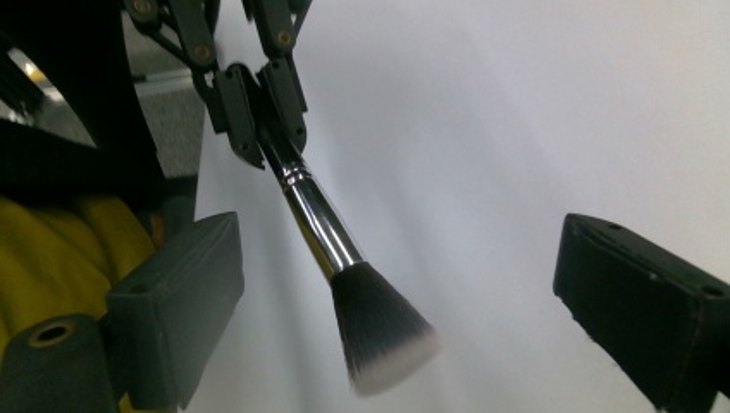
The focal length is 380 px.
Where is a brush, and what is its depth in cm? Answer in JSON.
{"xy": [388, 338], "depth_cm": 9.1}
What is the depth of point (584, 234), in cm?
8.3
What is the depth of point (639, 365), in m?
0.07
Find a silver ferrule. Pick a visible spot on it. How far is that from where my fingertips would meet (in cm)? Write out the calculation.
Where the fingertips would meet: pixel (394, 226), depth ≈ 11.2 cm
Silver ferrule: pixel (331, 243), depth ≈ 11.3 cm
Forward = object depth - fingertip depth = 11.3 - 11.2 = 0.1 cm
Right of the fingertips ≈ -1.9 cm
Down from the fingertips ≈ 0.5 cm
Distance = sqrt(forward^2 + right^2 + down^2) = sqrt(0.1^2 + (-1.9)^2 + 0.5^2) = 2.0 cm
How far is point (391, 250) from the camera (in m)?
0.21
